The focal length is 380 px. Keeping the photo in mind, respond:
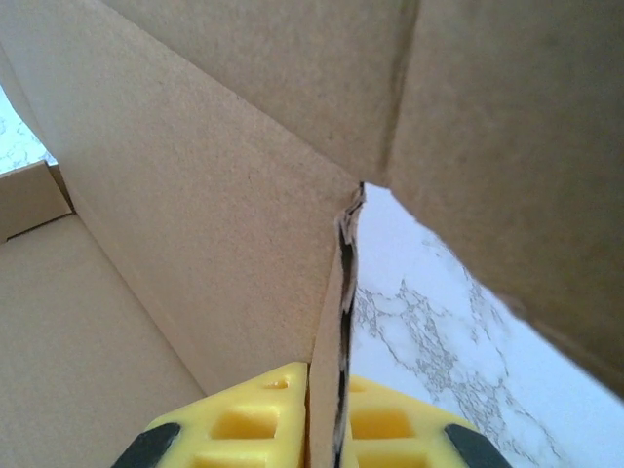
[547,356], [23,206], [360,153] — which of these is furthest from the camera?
[23,206]

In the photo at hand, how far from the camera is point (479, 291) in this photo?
0.965 ft

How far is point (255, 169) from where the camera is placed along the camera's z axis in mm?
79

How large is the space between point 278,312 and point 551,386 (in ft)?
0.78

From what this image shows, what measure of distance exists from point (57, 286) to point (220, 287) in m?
0.21

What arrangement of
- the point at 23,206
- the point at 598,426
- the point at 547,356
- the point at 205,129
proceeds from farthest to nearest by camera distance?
1. the point at 23,206
2. the point at 547,356
3. the point at 598,426
4. the point at 205,129

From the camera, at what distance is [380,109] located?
52 mm

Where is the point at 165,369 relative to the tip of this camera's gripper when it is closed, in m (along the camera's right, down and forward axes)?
(-0.091, 0.045, 0.142)

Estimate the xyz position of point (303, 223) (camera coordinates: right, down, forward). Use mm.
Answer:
(-2, -3, 72)

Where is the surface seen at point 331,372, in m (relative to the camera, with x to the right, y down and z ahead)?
(0.003, 0.022, 0.063)

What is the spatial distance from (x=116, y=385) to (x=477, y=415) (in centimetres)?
21.9

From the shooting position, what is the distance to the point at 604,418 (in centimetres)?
23.6

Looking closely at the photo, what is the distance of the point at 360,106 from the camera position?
0.177ft

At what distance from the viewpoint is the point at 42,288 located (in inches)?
10.59

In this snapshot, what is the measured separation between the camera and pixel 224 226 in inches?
4.01

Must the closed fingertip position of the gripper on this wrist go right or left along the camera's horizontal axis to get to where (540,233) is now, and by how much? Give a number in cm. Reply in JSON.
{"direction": "right", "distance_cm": 2.5}

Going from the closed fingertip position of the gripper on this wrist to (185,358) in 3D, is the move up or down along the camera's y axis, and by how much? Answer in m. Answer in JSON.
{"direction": "down", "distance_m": 0.034}

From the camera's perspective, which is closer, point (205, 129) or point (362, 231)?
point (205, 129)

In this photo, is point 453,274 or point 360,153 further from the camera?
point 453,274

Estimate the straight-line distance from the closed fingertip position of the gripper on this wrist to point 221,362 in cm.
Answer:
7.8

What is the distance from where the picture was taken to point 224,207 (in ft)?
0.32

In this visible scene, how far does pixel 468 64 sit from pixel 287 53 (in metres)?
0.03

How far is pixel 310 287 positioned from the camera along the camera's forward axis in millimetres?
78

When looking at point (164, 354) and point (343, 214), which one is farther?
point (164, 354)

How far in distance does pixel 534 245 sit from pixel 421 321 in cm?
24.3

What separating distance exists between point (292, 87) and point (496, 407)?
0.25 meters

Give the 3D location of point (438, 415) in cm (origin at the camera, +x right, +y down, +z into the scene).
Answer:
(2.2, 3.1, 6.6)
